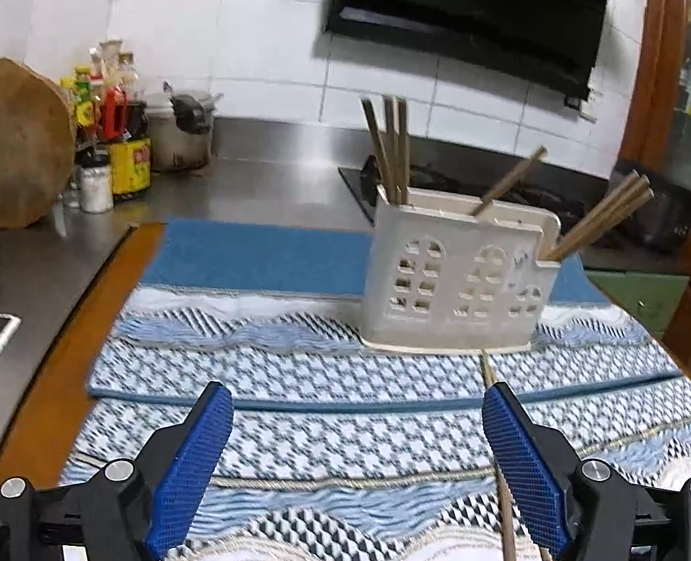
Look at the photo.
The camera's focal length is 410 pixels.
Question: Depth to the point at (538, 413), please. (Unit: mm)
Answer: 329 mm

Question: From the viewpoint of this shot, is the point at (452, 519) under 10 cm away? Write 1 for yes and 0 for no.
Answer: 0

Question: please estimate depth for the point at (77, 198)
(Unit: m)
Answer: 0.638 m

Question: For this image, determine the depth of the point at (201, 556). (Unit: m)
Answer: 0.187 m

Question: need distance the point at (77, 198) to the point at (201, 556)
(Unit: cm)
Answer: 69.5 cm

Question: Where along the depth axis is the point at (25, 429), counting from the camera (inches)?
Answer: 9.1 in

